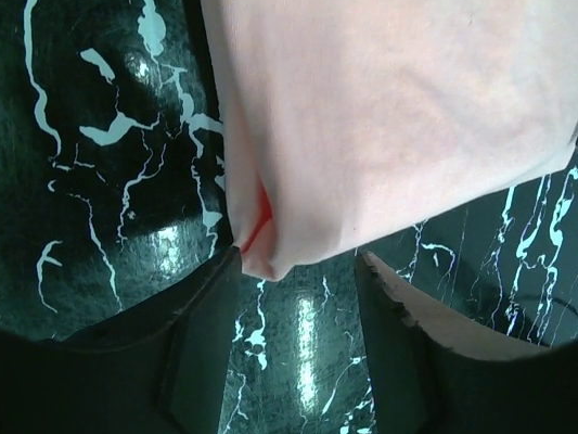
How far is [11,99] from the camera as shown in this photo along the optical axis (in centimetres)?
12.2

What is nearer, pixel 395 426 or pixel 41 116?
pixel 395 426

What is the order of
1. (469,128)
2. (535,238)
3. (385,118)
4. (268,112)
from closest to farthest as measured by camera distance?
1. (268,112)
2. (385,118)
3. (469,128)
4. (535,238)

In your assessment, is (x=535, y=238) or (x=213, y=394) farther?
(x=535, y=238)

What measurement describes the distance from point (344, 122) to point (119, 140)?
7.7 cm

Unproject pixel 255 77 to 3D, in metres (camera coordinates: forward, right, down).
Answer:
(0.131, -0.010, -0.043)

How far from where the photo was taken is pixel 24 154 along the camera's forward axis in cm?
12.9

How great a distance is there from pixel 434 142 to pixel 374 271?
0.258ft

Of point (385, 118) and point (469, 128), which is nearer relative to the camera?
point (385, 118)

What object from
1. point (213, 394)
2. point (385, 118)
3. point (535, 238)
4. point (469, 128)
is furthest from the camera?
point (535, 238)

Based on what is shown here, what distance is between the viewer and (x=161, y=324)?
82 millimetres

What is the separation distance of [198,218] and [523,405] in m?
0.137

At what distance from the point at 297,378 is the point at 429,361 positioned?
7.01 inches

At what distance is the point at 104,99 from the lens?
0.440 feet

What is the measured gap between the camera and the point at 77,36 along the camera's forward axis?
12.4 cm

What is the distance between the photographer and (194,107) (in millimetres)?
149

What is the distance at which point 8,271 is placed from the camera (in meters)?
0.139

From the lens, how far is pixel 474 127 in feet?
0.612

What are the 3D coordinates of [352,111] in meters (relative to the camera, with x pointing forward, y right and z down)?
(0.151, 0.023, -0.038)

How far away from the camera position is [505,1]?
175 mm

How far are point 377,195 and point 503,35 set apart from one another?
9.5 centimetres

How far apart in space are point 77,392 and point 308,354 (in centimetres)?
18.9

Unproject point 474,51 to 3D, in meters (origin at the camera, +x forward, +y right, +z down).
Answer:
(0.175, 0.079, -0.070)
